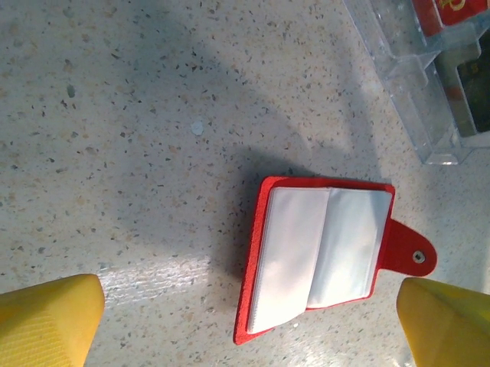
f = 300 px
Question: How far left/right must the TCP travel to sit in line with the card holder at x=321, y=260 in cm?
Answer: right: 5.5 cm

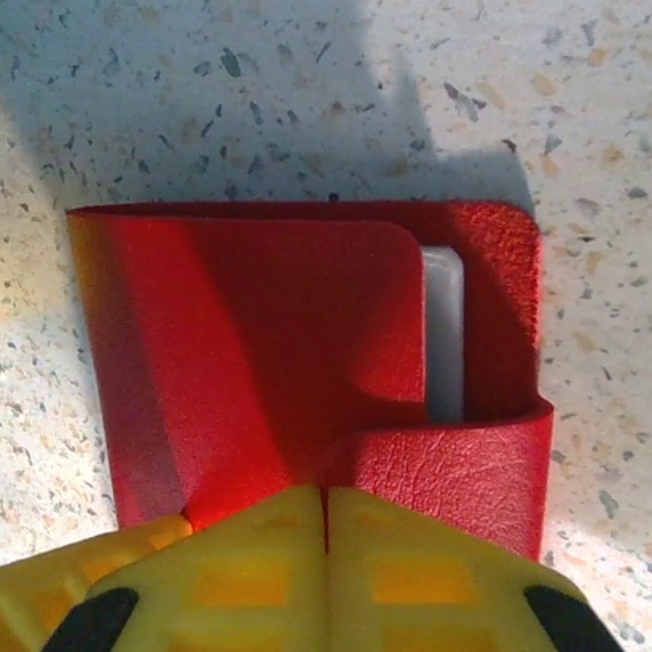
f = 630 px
Question: How far left/right must the TCP travel to sit in line with the card holder at x=287, y=348 in cm?
Answer: left: 0.7 cm

